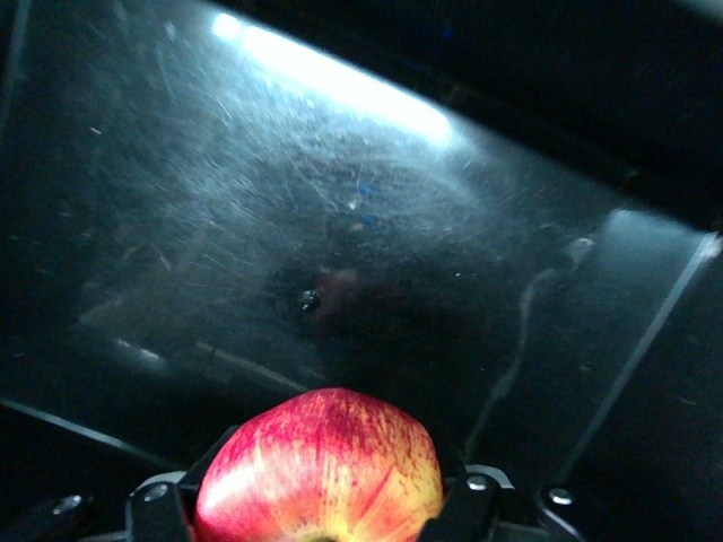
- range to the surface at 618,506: 18 cm
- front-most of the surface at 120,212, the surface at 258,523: The surface at 258,523
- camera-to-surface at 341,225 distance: 19 cm
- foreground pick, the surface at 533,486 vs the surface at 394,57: The surface at 394,57
